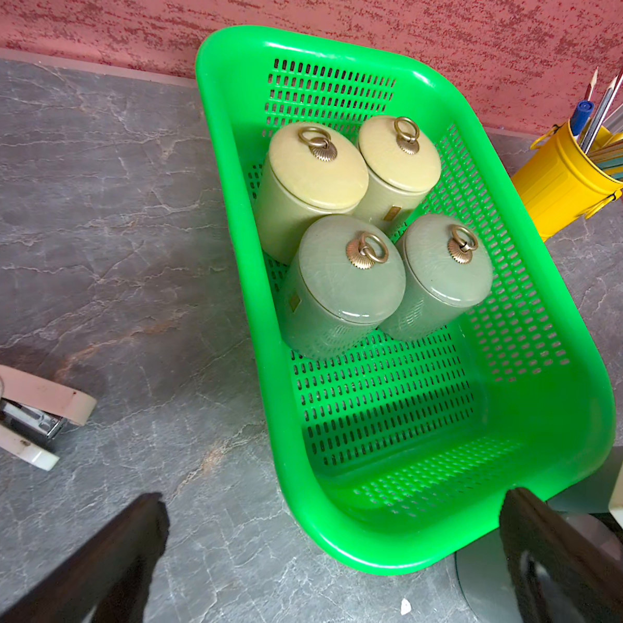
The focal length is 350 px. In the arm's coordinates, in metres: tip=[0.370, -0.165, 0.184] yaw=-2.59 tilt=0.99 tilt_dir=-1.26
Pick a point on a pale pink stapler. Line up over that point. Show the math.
Pale pink stapler: pixel (17, 411)
Going straight down, the gripper lands at: (244, 504)
Offset right in the picture ≈ -0.137 m
Offset up in the picture ≈ 0.044 m
Picture right, in the arm's axes = (cos(yaw), sin(yaw)) = (cos(-2.59), sin(-2.59)) = (-0.852, -0.524)
Picture up, in the arm's axes = (-sin(yaw), cos(yaw)) = (0.524, -0.852)
Move = offset right × picture right + offset up × picture up = -0.137 × (-0.852, -0.524) + 0.044 × (0.524, -0.852) = (0.140, 0.034) m
Target = tip + move = (0.370, -0.165) + (0.140, 0.034) = (0.510, -0.131) m
Distance to move = √(0.140² + 0.034²) = 0.144 m
Already lined up (within 0.02 m)? 0.144 ≥ 0.02, so no
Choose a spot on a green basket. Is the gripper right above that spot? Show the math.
Green basket: pixel (377, 400)
Going straight down, the gripper lands at: (244, 504)
Offset right in the picture ≈ 0.104 m
Offset up in the picture ≈ 0.076 m
Picture right, in the arm's axes = (cos(yaw), sin(yaw)) = (cos(-2.59), sin(-2.59)) = (-0.852, -0.524)
Picture up, in the arm's axes = (-sin(yaw), cos(yaw)) = (0.524, -0.852)
Move = offset right × picture right + offset up × picture up = 0.104 × (-0.852, -0.524) + 0.076 × (0.524, -0.852) = (-0.049, -0.119) m
Target = tip + move = (0.370, -0.165) + (-0.049, -0.119) = (0.321, -0.284) m
Distance to move = √((-0.049)² + (-0.119)²) = 0.129 m
Lined up (within 0.02 m)? 0.129 ≥ 0.02, so no
